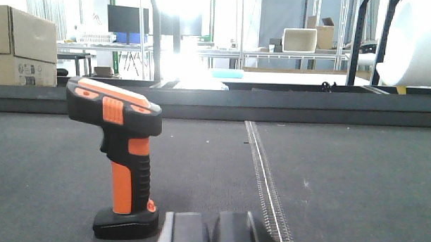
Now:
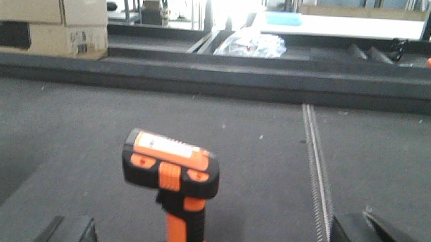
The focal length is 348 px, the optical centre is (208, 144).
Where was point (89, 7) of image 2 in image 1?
[38, 44]
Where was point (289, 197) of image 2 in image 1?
[234, 178]
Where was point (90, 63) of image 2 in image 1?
[37, 90]
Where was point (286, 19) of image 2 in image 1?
[230, 74]
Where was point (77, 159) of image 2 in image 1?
[19, 162]
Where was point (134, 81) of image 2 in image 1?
hidden
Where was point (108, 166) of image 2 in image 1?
[53, 166]
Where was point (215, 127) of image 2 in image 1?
[163, 137]
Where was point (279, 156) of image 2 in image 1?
[224, 153]
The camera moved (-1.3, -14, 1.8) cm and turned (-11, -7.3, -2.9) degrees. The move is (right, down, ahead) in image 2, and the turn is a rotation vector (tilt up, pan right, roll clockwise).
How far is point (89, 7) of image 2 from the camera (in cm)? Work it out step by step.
Match in image 1: (38, 44)
Lens distortion: small
Corrected for the turn = (38, 44) rotated by (11, 7.3, 2.9) degrees = (86, -34)
Shift in y = -34 - 7 = -41 px
Pixels from centre = -34 - 144 = -178 px
Depth = (focal length · move down - pixels from centre · move ahead) / shift = (348 · (-14) - (-178) · 1.8) / (-41) = (-4872 - (-320.4)) / (-41) = -4551.6 / (-41) = 111.0 cm
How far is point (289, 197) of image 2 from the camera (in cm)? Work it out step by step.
Match in image 1: (234, 178)
Lens distortion: small
Corrected for the turn = (234, 178) rotated by (11, 7.3, 2.9) degrees = (279, 113)
Shift in y = 113 - 197 = -84 px
Pixels from centre = 113 - 144 = -31 px
Depth = (focal length · move down - pixels from centre · move ahead) / shift = (348 · (-14) - (-31) · 1.8) / (-84) = (-4872 - (-55.8)) / (-84) = -4816.2 / (-84) = 57.3 cm
